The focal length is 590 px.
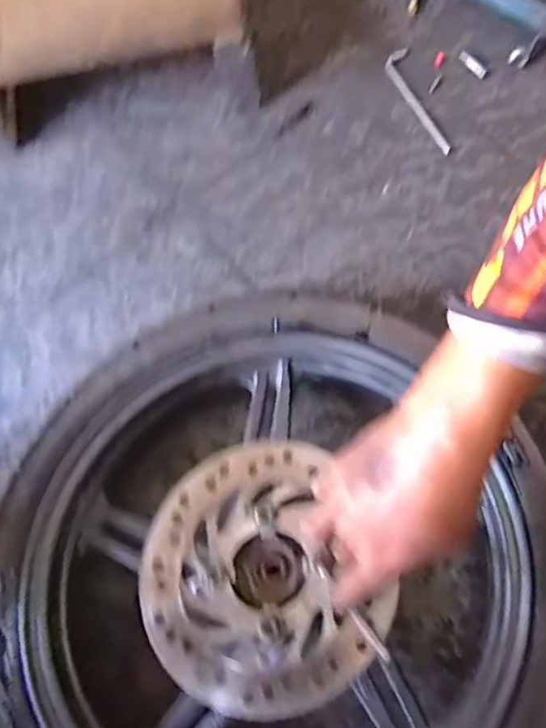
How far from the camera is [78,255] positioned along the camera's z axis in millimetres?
655

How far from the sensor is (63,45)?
1.990 feet

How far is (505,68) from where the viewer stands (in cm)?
62.8

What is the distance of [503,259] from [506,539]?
25.0 cm

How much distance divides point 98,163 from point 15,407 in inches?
10.71

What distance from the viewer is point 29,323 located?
0.640 metres

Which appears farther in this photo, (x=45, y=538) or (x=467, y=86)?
(x=467, y=86)

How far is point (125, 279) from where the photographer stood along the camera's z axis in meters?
0.635

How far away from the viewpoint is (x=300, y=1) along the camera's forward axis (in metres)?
0.727

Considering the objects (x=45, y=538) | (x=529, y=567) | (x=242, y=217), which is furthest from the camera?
(x=242, y=217)

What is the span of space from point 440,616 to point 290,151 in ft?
1.593

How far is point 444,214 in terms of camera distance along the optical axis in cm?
59.7

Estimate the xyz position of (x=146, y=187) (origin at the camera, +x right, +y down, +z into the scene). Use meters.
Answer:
(-0.121, -0.185, 0.665)

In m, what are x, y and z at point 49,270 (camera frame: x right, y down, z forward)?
(-0.216, -0.094, 0.657)

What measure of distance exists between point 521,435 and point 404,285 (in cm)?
20.5

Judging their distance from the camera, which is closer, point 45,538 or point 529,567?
point 529,567

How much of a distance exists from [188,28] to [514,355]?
0.490 m

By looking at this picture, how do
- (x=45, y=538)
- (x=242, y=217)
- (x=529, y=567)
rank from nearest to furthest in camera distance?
(x=529, y=567) → (x=45, y=538) → (x=242, y=217)

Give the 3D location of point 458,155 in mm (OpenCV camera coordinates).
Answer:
(204, -221, 612)

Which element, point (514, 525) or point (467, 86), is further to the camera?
point (467, 86)

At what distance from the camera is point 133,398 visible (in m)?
0.510

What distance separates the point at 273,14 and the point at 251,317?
42.8cm

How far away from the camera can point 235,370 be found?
519 mm
